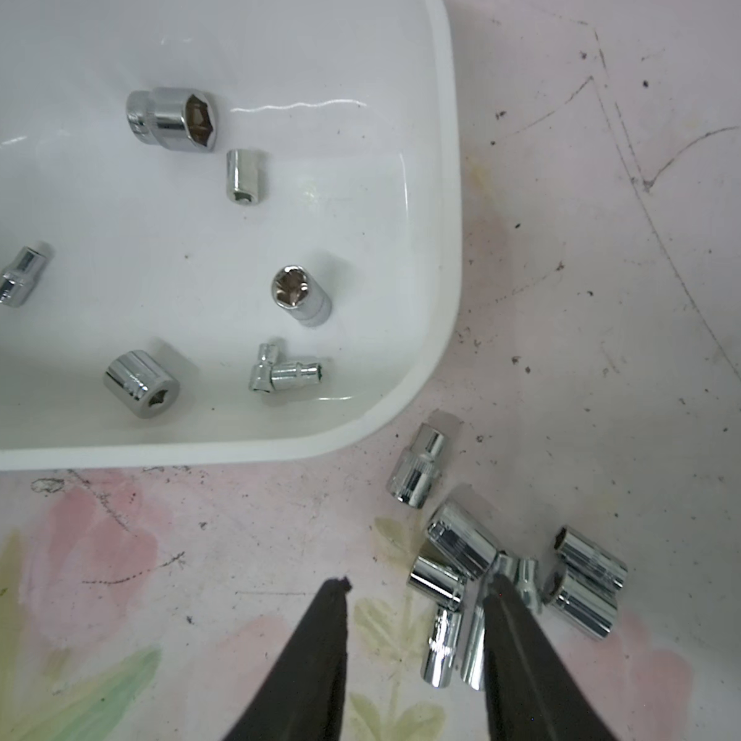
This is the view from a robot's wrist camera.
> Along the direction of approach, how far does the shiny socket at (298, 294) lie ahead of the tips?
(1) 4 inches (2) 7 inches (3) 14 inches (4) 26 inches
(1)
> How far must the arm move sideways so the gripper is aligned with the chrome socket at (146, 387)?
(1) left 4 inches (2) right 4 inches
(1)
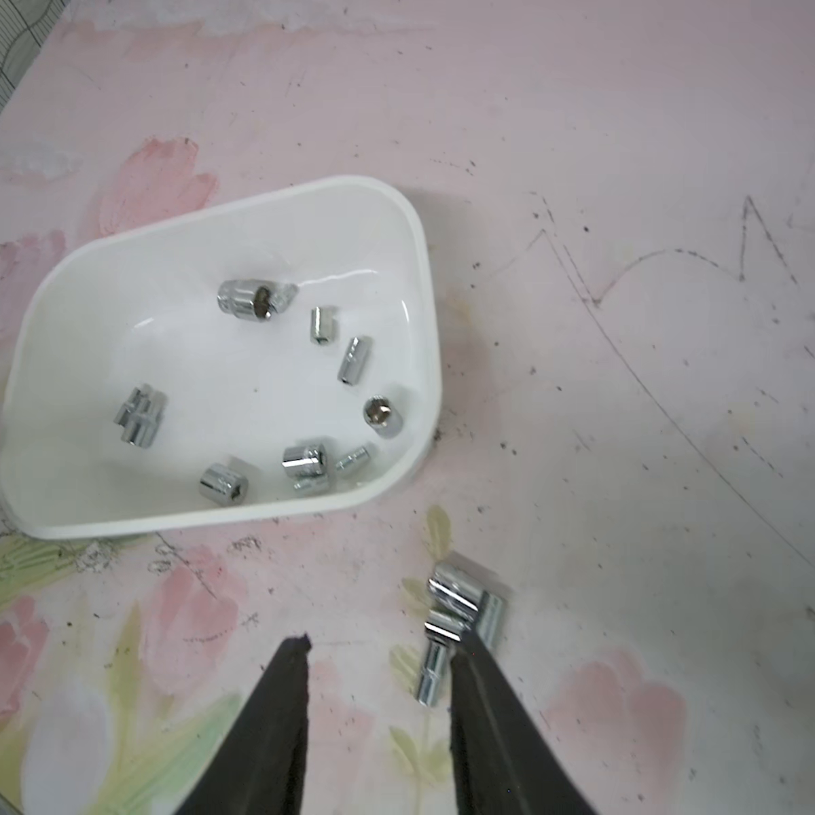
> Along the direction of approach, how far does the small socket at (360, 346) lie ahead of the tips?
(1) 4 inches (2) 8 inches (3) 37 inches (4) 17 inches
(2)
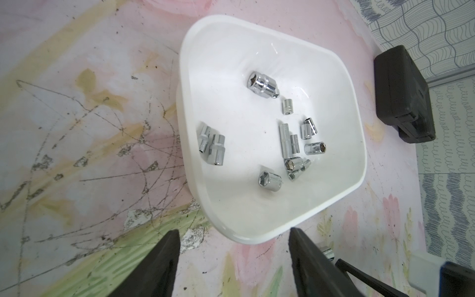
> Along the direction of approach, how far does the small chrome socket at (261, 84) lie ahead of the tips (inches)? A rough figure will do.
6 inches
